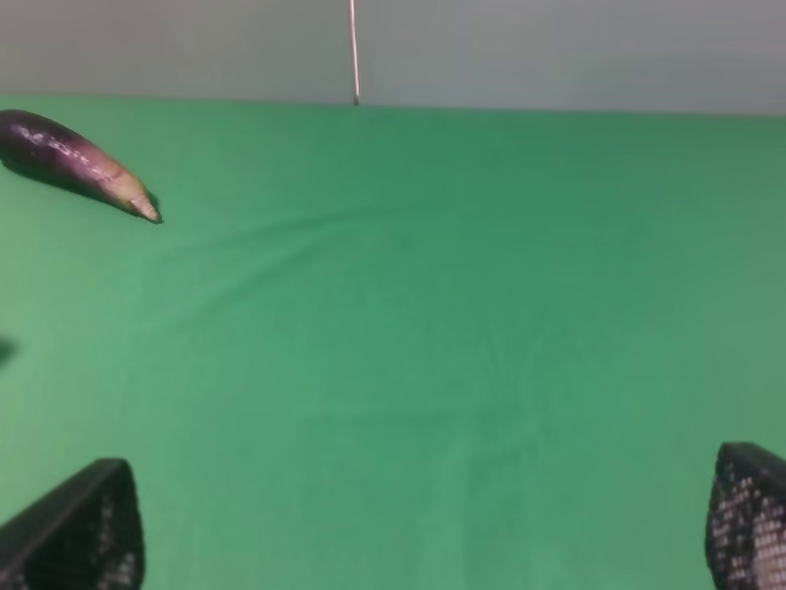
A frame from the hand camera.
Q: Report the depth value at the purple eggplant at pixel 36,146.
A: 574 millimetres
